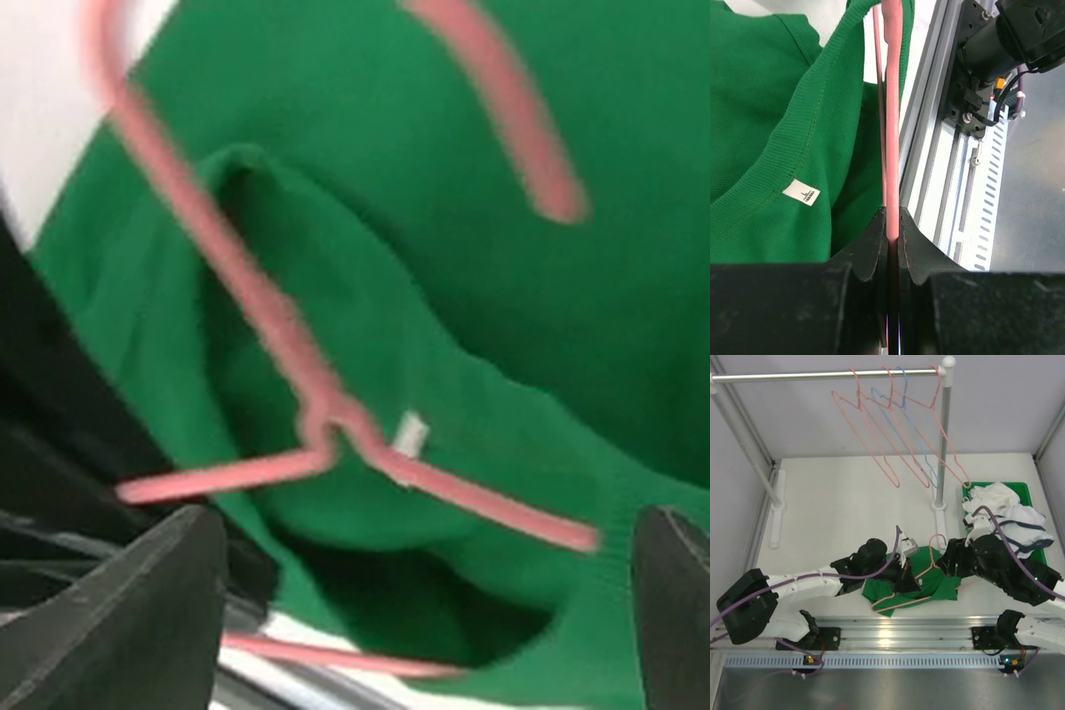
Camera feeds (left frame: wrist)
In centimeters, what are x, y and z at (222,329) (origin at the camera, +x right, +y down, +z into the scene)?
(-4.2, -0.8, 37.0)

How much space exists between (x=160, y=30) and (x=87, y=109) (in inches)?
1.91

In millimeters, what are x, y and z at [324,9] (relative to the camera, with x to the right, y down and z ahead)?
(-9, -110, 369)

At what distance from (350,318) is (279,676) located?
12.7cm

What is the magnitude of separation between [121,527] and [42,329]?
0.042 meters

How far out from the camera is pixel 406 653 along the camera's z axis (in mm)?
331

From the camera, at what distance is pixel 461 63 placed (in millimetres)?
340

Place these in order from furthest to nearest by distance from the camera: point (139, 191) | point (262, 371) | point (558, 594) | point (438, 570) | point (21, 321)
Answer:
point (139, 191) > point (262, 371) > point (438, 570) > point (558, 594) > point (21, 321)

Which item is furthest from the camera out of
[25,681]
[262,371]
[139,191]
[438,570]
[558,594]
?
[139,191]

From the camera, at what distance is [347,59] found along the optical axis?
36.1 centimetres

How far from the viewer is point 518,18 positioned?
338mm

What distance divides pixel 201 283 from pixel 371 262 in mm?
63

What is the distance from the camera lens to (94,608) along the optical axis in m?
0.107

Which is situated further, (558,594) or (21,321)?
(558,594)

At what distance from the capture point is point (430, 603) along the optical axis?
33.3cm

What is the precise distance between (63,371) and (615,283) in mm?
154

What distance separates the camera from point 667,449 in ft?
1.011

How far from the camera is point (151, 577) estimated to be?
0.116 m

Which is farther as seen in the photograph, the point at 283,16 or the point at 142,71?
the point at 142,71

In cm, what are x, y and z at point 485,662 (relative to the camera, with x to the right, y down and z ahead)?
(3.7, 8.6, 32.0)

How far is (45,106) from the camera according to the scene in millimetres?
445

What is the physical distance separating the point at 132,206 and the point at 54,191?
0.056m

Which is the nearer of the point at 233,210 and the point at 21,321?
the point at 21,321
